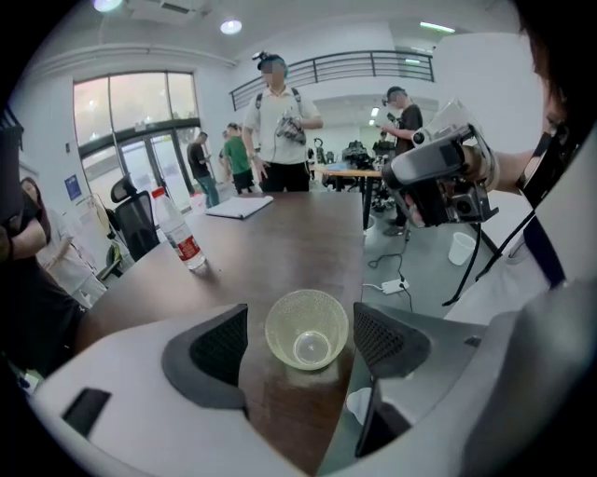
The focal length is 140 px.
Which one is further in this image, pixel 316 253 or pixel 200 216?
pixel 200 216

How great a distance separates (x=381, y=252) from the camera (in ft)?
4.289

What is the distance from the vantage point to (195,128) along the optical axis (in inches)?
114.67

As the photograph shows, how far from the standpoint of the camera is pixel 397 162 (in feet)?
0.307

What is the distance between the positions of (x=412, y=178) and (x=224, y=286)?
1.176 feet

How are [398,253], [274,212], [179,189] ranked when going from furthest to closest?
[179,189]
[398,253]
[274,212]

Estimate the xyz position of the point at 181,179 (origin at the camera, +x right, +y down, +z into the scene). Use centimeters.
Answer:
(-322.7, -153.1, 300.1)

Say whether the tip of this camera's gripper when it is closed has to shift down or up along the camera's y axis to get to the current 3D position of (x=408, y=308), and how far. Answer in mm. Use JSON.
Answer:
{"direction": "down", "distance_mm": 470}

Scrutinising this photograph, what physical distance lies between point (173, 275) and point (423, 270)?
5.411 feet

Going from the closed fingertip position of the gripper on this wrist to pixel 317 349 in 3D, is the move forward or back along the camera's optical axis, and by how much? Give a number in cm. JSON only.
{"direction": "forward", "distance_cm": 4.7}

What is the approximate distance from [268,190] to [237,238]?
2.276ft

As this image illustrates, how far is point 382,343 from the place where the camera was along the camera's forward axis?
0.178ft

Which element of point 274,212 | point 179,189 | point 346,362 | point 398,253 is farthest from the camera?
point 179,189

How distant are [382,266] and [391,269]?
79 millimetres

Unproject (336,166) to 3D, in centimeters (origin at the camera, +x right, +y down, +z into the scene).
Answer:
(38.3, -74.4, 139.5)

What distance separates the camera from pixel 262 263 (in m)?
0.333

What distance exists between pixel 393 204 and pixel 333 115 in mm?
3684

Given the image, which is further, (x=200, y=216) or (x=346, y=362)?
(x=200, y=216)

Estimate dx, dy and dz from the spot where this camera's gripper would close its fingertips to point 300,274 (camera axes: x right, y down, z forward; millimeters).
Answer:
(-7, 29, 182)

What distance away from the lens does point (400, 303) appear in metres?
0.842

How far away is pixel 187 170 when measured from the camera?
312.1cm

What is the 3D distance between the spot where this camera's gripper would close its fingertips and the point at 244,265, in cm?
26.5

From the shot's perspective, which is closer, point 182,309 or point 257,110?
point 182,309

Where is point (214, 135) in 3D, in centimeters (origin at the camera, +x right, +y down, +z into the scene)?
(-257.3, -299.2, 328.5)

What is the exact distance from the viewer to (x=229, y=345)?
0.061 meters

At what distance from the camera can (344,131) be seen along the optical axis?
152.60 inches

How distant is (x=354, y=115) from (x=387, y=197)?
318.6 cm
